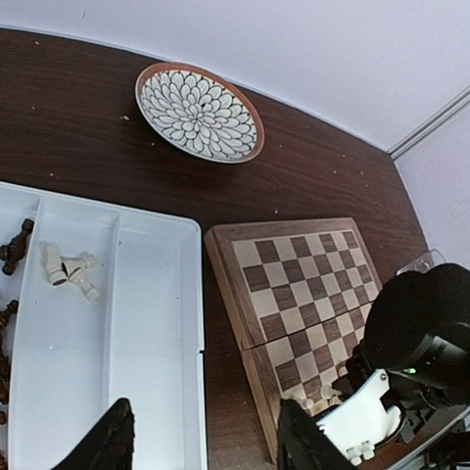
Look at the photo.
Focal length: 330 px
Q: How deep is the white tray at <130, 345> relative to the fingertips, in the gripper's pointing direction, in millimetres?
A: 168mm
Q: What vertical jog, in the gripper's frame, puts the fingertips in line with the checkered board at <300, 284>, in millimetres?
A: 123mm down
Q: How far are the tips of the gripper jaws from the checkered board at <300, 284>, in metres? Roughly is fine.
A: 0.33m
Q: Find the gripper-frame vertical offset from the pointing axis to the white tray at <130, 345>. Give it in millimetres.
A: 123mm down
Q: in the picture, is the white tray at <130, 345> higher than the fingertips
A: yes
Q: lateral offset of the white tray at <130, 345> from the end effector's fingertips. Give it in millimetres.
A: 72mm left
